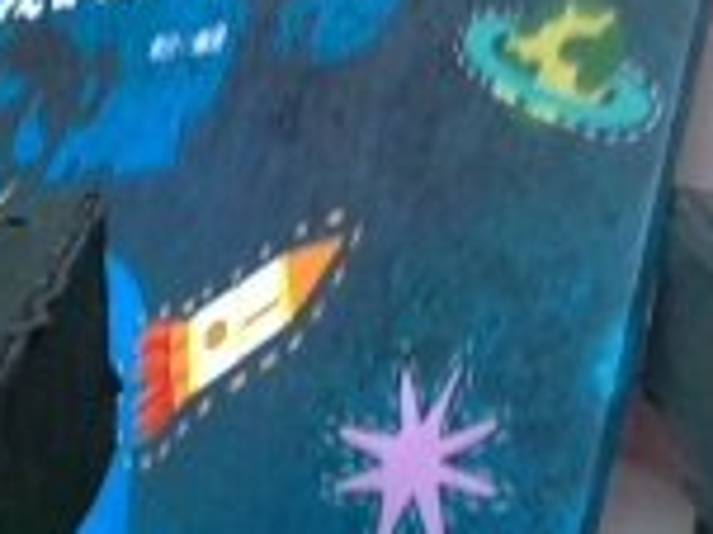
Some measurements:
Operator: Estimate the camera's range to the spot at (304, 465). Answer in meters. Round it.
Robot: 0.12 m
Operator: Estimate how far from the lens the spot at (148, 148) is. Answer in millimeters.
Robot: 180 mm
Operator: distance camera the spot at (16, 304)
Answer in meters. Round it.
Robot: 0.08 m
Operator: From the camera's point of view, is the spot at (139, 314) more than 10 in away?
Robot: no
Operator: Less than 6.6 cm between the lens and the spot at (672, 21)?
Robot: no
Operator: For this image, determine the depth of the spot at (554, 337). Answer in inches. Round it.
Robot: 4 in
